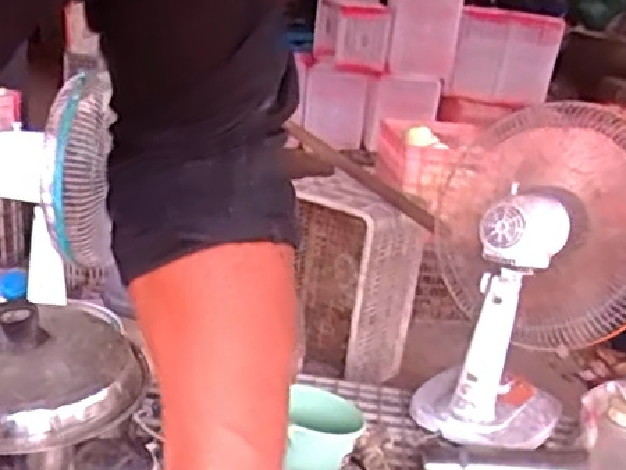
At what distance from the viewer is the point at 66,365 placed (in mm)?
980

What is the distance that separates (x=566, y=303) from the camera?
1553 mm

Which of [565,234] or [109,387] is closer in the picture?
[109,387]

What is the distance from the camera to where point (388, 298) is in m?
1.970

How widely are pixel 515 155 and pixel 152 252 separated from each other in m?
1.278

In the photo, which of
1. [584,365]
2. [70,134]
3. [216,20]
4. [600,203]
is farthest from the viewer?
[584,365]

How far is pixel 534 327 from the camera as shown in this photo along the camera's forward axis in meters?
1.632

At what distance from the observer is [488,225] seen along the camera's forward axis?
1.280 metres

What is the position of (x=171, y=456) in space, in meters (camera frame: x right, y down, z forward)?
(-0.059, 0.093, 0.323)

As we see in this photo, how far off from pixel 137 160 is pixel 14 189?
95.6cm

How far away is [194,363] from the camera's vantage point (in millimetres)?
333

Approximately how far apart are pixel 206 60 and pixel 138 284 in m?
0.116

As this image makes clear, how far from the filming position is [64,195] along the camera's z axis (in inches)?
48.84

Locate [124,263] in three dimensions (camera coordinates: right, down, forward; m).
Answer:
(-0.092, 0.014, 0.384)

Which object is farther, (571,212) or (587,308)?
(587,308)

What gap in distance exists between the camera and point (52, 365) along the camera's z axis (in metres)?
0.974

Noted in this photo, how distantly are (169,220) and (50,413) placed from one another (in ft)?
2.359

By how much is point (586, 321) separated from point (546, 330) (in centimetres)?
10.9

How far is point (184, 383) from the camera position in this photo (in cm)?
33.4

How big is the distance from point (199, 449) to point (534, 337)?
1.410m

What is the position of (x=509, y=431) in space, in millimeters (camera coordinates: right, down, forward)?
(335, 337, 1362)

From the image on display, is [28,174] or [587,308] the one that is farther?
[587,308]

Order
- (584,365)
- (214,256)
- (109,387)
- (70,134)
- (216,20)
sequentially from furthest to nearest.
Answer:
1. (584,365)
2. (70,134)
3. (109,387)
4. (214,256)
5. (216,20)
